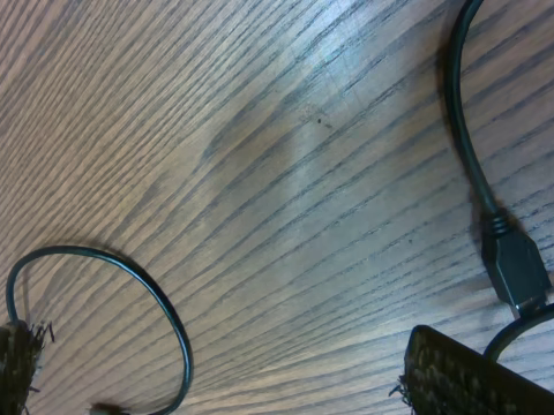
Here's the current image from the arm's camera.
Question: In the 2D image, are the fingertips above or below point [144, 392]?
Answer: Above.

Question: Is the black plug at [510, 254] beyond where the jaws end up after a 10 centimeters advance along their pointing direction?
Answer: Nope.

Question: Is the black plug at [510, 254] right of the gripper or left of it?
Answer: Right.

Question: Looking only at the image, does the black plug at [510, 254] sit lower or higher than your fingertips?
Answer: Higher.

